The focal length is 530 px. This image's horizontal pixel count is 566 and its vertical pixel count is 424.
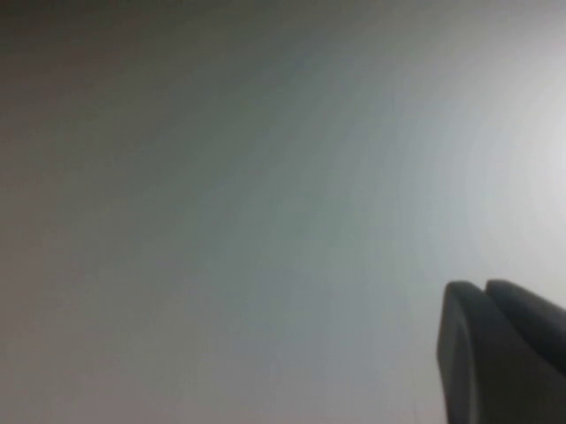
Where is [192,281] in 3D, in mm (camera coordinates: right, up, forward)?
(-68, -52, 436)

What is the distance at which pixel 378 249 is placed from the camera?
446 mm

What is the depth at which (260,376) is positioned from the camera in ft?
1.391

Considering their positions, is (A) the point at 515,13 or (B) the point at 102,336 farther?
(A) the point at 515,13

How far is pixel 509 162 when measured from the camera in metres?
0.471

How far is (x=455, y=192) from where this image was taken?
46.2 cm

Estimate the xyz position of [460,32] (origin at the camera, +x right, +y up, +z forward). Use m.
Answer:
(0.174, 0.175, 0.506)

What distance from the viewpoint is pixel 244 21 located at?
0.502 metres

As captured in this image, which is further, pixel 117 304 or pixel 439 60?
pixel 439 60

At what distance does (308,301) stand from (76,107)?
0.265 metres

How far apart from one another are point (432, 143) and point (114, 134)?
0.280 meters

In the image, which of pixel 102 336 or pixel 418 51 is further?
pixel 418 51

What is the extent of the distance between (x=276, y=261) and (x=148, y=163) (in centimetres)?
13.9

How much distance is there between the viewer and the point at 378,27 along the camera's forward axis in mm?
504

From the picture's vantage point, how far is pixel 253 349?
427 millimetres

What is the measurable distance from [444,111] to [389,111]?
0.163 ft

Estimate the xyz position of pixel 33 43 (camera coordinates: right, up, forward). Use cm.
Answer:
(-22.2, 16.0, 49.1)

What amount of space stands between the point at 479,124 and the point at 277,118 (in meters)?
0.182

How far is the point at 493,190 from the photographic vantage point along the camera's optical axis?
46.3 cm

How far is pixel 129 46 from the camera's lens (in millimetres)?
491
